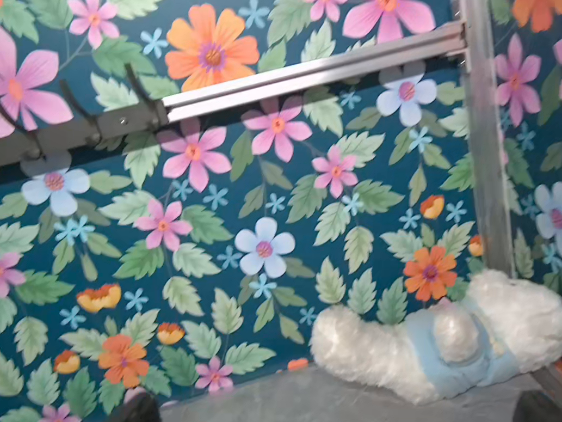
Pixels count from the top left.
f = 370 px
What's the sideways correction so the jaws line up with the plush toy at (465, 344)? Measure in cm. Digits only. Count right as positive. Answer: +13.5
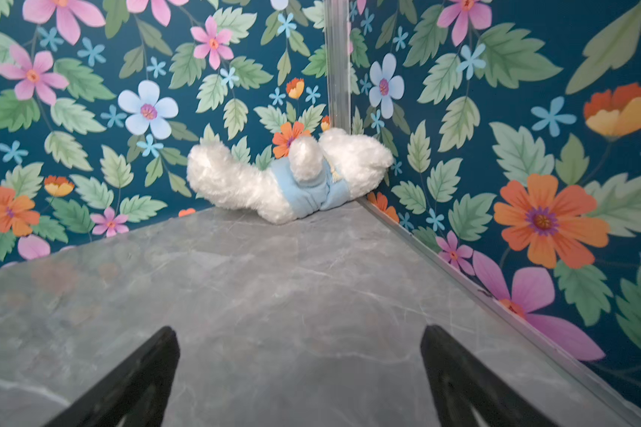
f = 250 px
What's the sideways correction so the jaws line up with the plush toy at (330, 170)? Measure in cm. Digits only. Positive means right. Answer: +5.2
